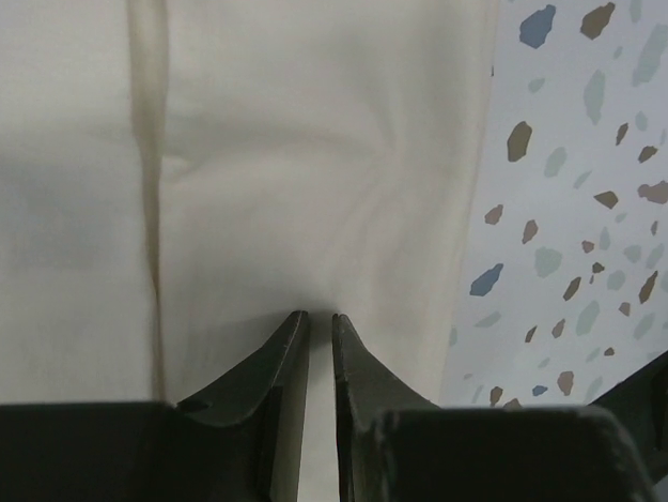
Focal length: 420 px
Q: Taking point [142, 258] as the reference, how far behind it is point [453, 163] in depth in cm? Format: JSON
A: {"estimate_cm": 3.1}
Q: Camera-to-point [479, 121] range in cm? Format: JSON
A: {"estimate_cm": 15.6}
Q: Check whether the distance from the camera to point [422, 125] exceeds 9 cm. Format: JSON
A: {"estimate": true}
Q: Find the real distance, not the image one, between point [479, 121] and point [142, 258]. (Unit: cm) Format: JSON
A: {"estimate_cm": 12.7}
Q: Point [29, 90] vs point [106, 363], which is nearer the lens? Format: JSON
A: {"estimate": "point [29, 90]"}
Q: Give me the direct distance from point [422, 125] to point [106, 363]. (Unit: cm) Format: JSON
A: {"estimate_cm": 13.2}
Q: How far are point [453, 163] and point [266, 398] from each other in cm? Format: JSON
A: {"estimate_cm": 11.6}
